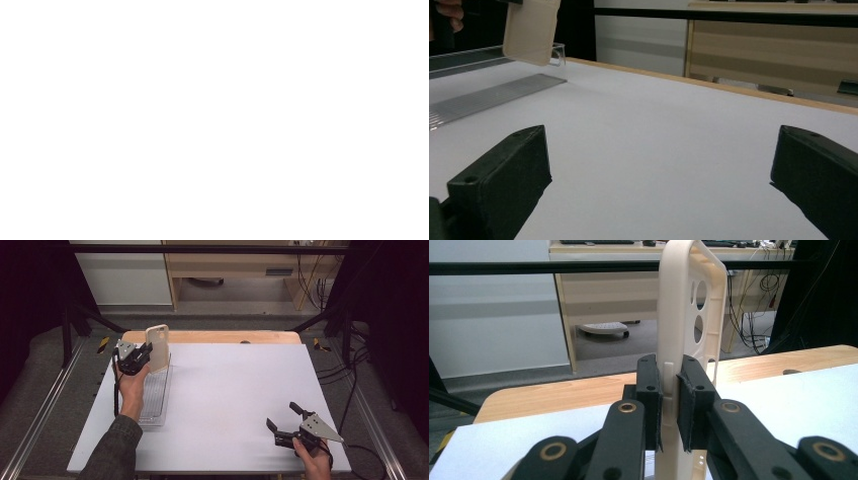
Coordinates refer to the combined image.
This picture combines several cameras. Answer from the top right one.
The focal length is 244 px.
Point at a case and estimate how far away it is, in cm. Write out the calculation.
Position in the image: (532, 22)
Edges: (506, 17), (555, 26)
Span in the image = sqrt((555 - 506)**2 + (26 - 17)**2) = 50 px
True span ~ 8.1 cm
Distance from the camera = focal length * true span / span in the image = 244 * 8.1 / 50 = 39.5 cm
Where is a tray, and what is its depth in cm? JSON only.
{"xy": [469, 92], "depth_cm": 35.2}
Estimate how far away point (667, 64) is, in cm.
161.8
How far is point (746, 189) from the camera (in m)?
0.22
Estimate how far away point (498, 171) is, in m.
0.06
